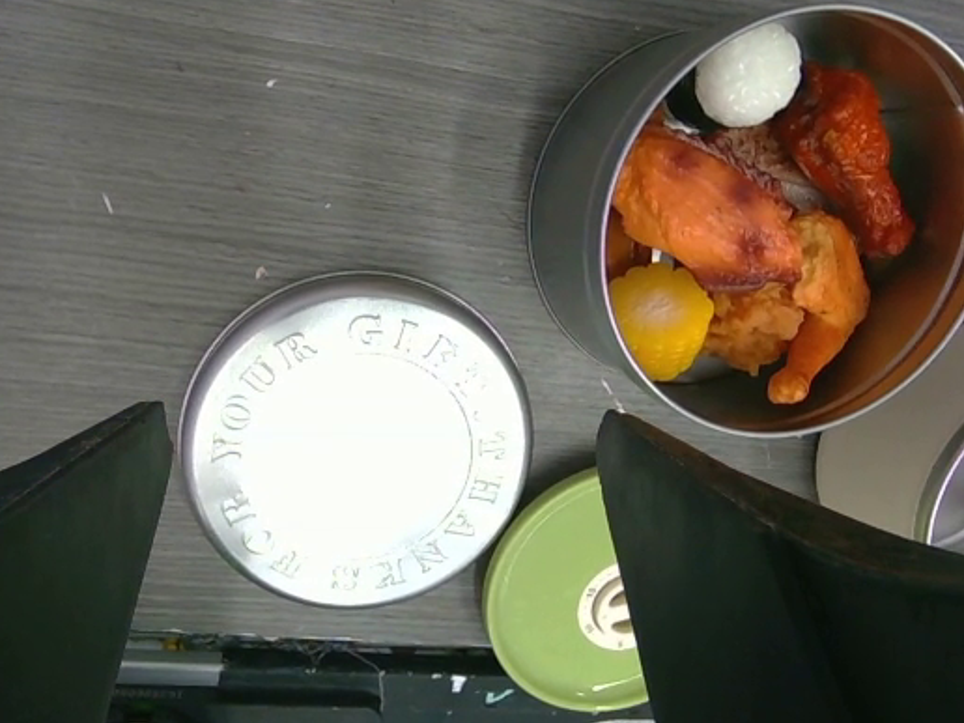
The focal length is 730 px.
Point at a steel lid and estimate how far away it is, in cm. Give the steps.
Location: (352, 447)
Edges: (185, 478), (525, 400)
Size in pixels = √((525 − 185)² + (478 − 400)²) = 349 px
Actual size ≈ 12.9 cm
Depth = focal length × actual size ÷ size in pixels = 730 × 12.9 ÷ 349 = 27.0 cm
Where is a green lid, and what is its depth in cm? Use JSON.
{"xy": [555, 613], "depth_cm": 30.5}
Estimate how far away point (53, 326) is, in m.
0.255
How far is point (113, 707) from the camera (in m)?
0.290
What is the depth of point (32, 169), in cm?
24.1
